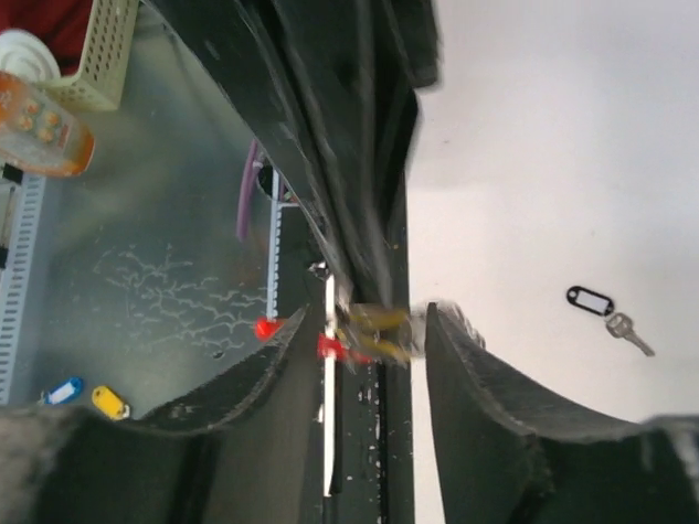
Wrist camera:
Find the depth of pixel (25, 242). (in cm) approximately 66 centimeters
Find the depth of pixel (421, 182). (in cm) approximately 56 centimeters
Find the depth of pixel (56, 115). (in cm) approximately 60 centimeters
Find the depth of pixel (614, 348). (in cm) approximately 47 centimeters
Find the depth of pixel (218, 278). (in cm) approximately 58 centimeters
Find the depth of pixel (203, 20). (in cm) approximately 11 centimeters
